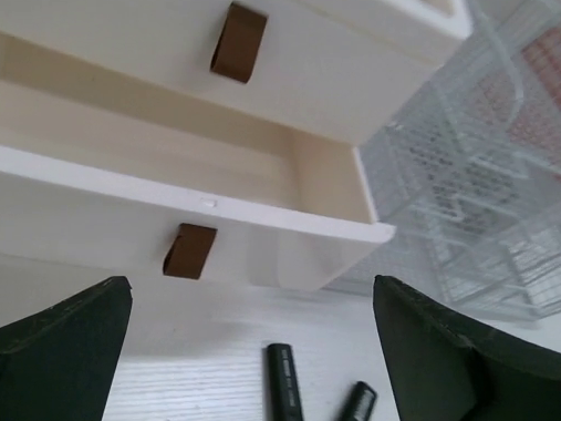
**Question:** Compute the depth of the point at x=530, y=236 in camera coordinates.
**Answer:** The camera is separated from the point at x=530, y=236 by 20.8 inches.

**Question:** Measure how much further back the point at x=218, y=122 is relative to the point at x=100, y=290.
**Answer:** From the viewpoint, the point at x=218, y=122 is farther than the point at x=100, y=290 by approximately 9.0 inches.

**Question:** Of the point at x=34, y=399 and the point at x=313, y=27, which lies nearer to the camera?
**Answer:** The nearer to the camera, of the point at x=34, y=399 and the point at x=313, y=27, is the point at x=34, y=399.

